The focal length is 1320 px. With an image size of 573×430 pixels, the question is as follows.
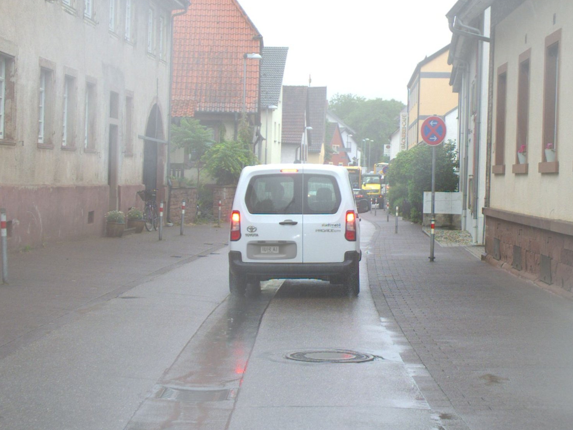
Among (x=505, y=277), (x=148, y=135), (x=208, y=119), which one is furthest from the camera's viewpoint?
(x=208, y=119)

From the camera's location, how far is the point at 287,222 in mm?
17268

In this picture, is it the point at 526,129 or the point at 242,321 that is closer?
the point at 242,321

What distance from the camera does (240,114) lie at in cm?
5197

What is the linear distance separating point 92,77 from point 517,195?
10117 millimetres

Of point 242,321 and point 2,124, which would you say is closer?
point 242,321

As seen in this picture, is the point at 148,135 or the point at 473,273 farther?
the point at 148,135

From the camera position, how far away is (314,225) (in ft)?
56.5

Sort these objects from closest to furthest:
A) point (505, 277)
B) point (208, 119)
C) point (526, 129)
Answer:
1. point (505, 277)
2. point (526, 129)
3. point (208, 119)

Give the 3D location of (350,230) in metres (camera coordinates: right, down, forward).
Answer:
(0.83, 0.20, 17.25)

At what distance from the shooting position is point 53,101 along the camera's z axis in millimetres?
26655

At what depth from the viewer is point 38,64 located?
24.6m

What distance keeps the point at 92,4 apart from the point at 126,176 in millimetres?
5794

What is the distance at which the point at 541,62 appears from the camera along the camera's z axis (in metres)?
21.6

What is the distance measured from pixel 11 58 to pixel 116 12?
9290 millimetres

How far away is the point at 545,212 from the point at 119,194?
13.9 m

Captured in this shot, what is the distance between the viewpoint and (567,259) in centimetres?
1880

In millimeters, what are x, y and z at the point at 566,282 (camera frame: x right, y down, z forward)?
(3993, 958, 18901)

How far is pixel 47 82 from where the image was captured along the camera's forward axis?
25298 millimetres

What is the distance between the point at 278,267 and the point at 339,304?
3.05ft

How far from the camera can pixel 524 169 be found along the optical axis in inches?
915

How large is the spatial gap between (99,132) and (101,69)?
5.09 ft

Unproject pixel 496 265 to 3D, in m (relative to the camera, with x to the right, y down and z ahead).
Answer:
(3.99, 0.95, 25.15)
